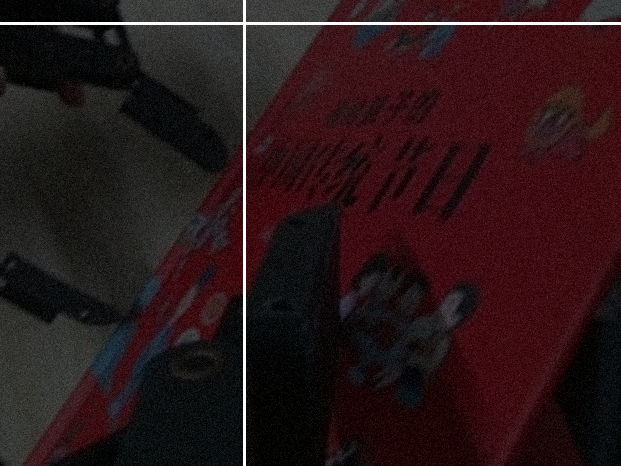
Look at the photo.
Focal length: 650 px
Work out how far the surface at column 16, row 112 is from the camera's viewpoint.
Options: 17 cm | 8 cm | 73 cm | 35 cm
35 cm
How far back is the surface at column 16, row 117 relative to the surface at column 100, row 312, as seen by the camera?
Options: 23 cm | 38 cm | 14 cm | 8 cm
14 cm
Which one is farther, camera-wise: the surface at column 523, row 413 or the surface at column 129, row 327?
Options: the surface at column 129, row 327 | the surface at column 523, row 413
the surface at column 129, row 327
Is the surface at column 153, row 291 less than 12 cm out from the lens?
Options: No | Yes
No
